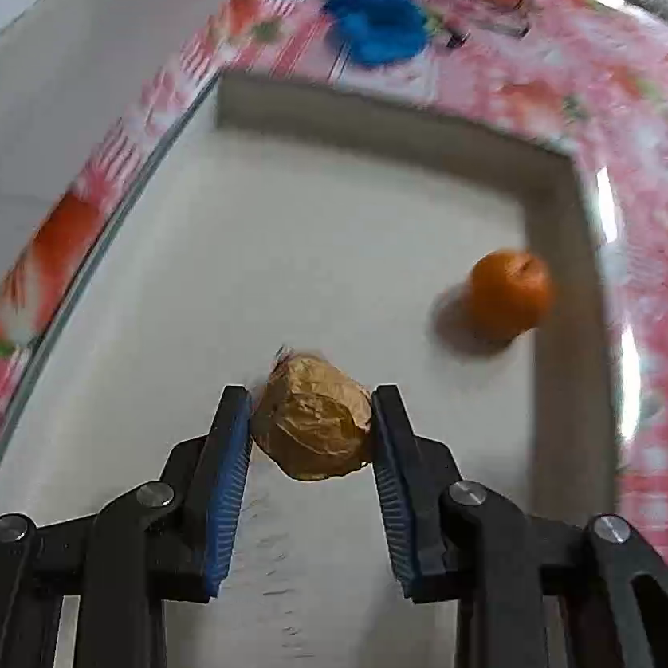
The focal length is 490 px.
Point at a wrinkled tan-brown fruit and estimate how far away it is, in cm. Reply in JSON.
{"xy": [313, 430], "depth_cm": 10.2}
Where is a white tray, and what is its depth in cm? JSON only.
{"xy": [401, 150], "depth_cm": 26.1}
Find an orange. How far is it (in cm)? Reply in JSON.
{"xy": [508, 295], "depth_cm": 18.3}
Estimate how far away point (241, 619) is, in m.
0.13
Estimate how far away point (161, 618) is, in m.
0.06
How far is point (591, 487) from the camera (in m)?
0.15
